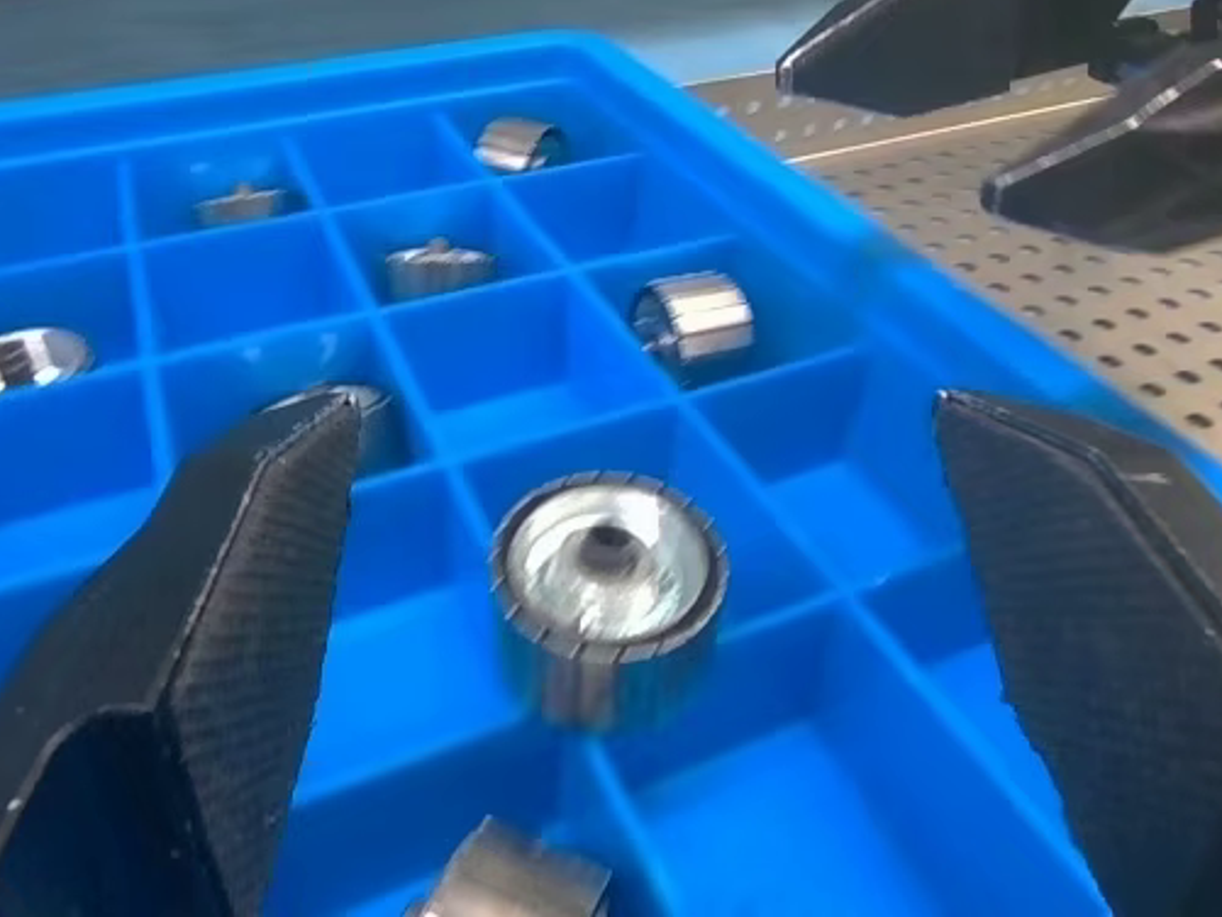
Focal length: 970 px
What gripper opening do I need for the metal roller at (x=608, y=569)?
approximately 3.5 cm
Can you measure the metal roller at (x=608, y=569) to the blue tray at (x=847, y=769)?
approximately 6.4 cm
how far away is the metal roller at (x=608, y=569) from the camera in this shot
approximately 15.3 cm
